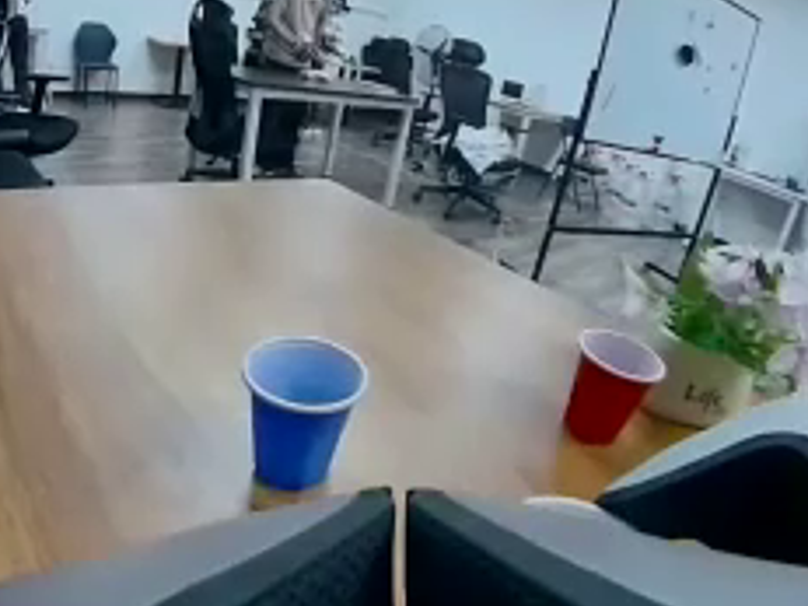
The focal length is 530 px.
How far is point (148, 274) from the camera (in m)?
0.534
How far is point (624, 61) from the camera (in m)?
2.292
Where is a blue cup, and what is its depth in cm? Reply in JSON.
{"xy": [306, 387], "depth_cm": 33.4}
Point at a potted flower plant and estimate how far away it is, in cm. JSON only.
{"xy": [725, 338], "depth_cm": 42.7}
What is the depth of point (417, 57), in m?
5.907
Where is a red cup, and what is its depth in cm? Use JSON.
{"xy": [617, 366], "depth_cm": 42.3}
